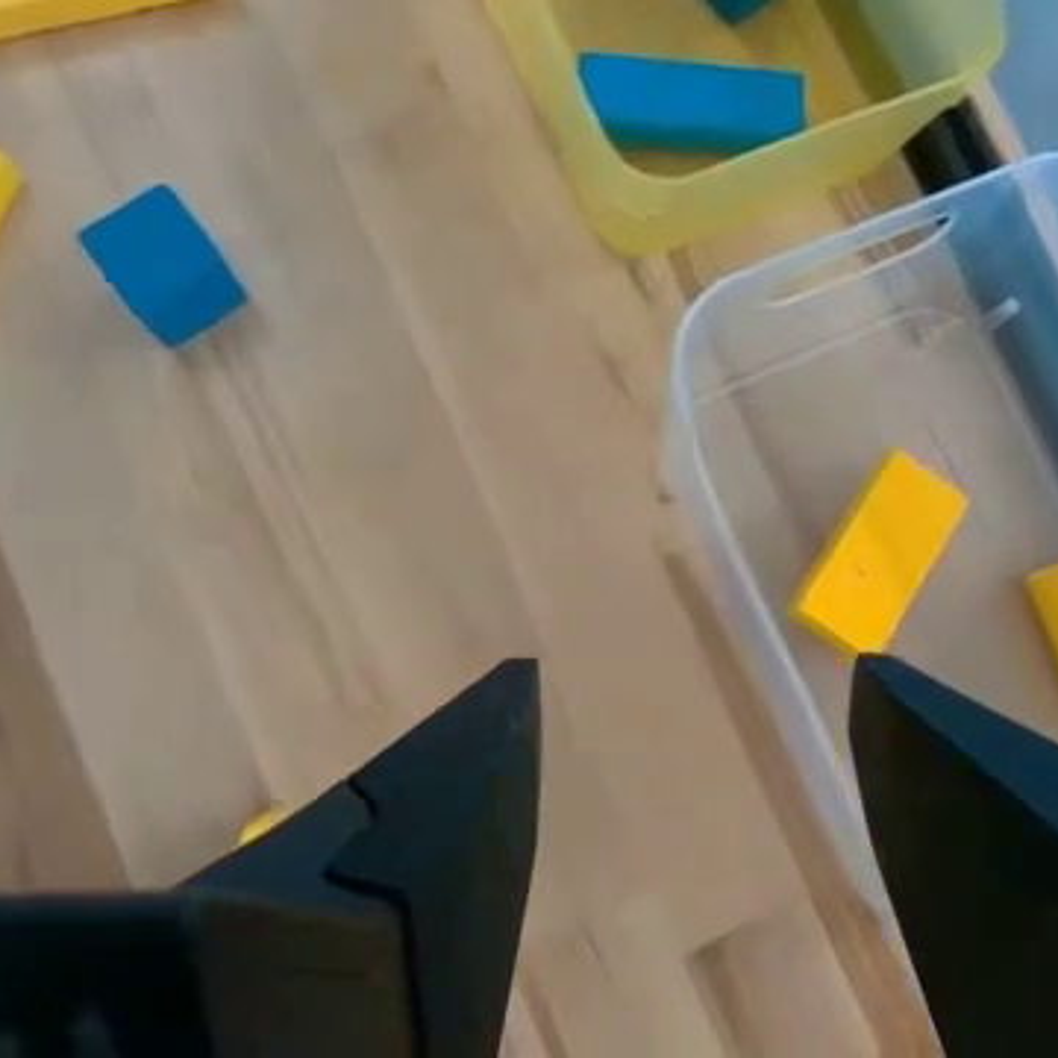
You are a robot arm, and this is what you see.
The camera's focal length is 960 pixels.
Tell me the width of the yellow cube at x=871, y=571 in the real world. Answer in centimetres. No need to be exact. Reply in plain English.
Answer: The yellow cube at x=871, y=571 measures 3 centimetres across.
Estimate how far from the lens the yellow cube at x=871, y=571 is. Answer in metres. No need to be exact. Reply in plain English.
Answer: The camera is separated from the yellow cube at x=871, y=571 by 0.29 metres.
